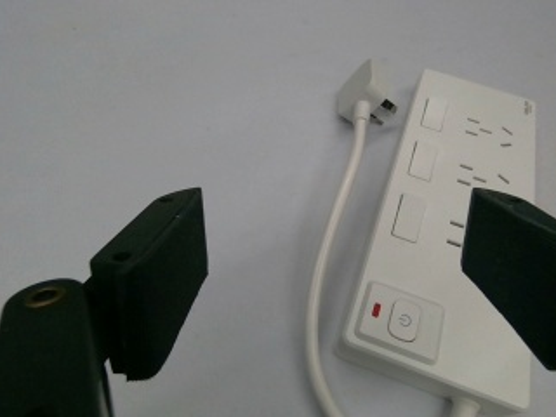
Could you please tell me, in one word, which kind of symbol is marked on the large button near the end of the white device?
Power

Hey, which is nearer the camera, the spot at pixel (x=421, y=218) or the red-marked switch at (x=403, y=324)?
The nearer one is the red-marked switch at (x=403, y=324).

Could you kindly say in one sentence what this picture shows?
The picture shows a white power strip with its cord and plug on a pale surface, seen between the dark fingers of a gripper.

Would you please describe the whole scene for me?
A white power strip lies on a plain, pale surface, with its cord curving alongside it and the plug resting near its far end. Two dark gripper fingers reach in from the left and right edges of the view.

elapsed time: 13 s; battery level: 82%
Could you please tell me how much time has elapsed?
The elapsed time is 13 seconds.

Tell me the distance from the viewpoint to the plug at (x=364, y=96). Roughly is fine.
Estimated at 24cm.

